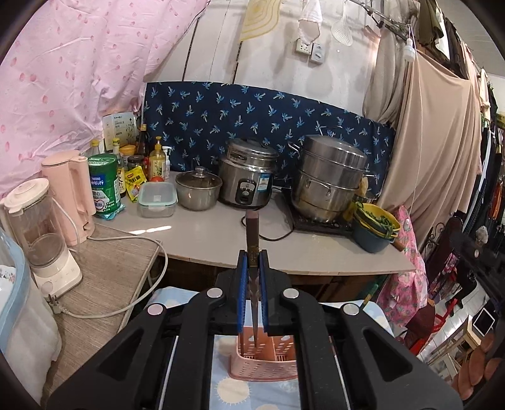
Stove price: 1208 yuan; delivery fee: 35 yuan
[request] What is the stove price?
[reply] The stove price is 1208 yuan.
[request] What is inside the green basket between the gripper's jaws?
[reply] The basket there is pink, not green, and a dark brown stick-like object appears to stand in it.
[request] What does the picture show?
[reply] A black gripper points toward a pink basket in front of a cluttered counter with pots, a cooker, bottles and containers, with curtains and hanging clothes around it.
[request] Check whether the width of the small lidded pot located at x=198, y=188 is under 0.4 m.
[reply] Yes
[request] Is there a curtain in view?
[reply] Yes, there are curtains in view.
